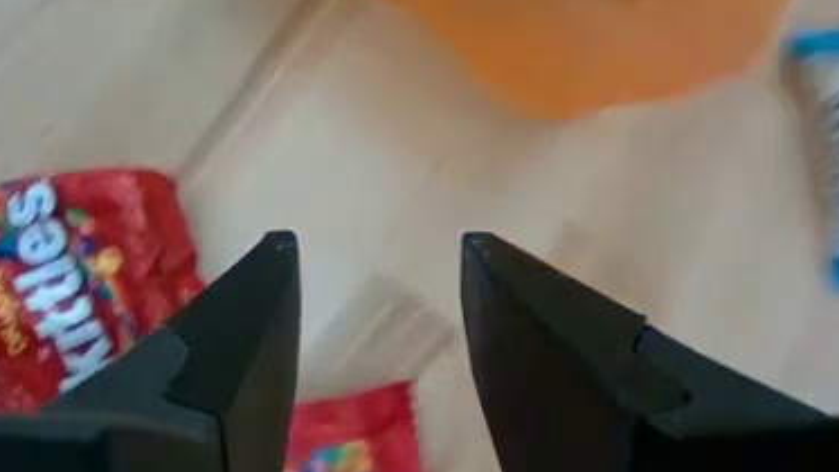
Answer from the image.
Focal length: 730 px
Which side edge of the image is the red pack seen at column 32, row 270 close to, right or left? Left.
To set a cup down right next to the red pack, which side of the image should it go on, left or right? Left.
